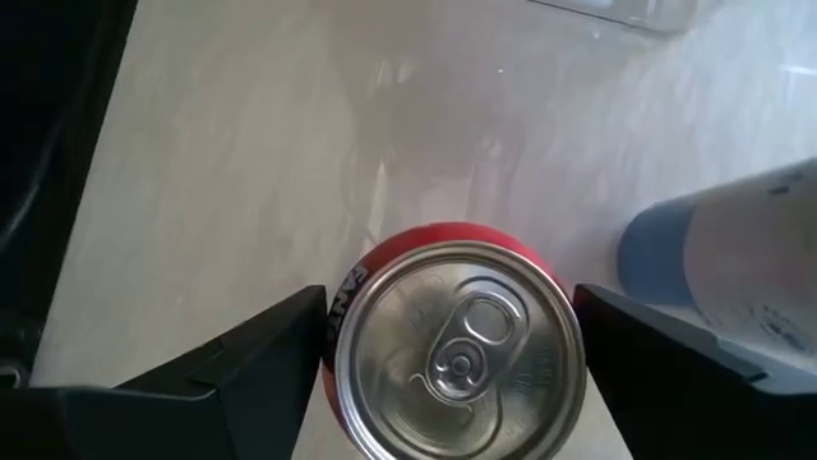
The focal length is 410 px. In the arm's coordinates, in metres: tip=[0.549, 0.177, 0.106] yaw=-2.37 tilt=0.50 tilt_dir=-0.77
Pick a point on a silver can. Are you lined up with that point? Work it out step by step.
Silver can: pixel (461, 352)
Spot straight below the gripper: (455, 301)
Offset right in the image ≈ -0.001 m
Offset up in the image ≈ -0.010 m
Image right, in the arm's axes = (cos(yaw), sin(yaw)) = (cos(-2.37), sin(-2.37)) = (-0.717, -0.697)
Image up, in the arm's axes = (-sin(yaw), cos(yaw)) = (0.697, -0.717)
Move = offset right × image right + offset up × image up = -0.001 × (-0.717, -0.697) + (-0.010) × (0.697, -0.717) = (-0.006, 0.008) m
New position = tip + move = (0.549, 0.177) + (-0.006, 0.008) = (0.543, 0.185) m
Distance to move = √((-0.006)² + 0.008²) = 0.010 m
Lined up (within 0.02 m)? 0.010 < 0.02, so yes
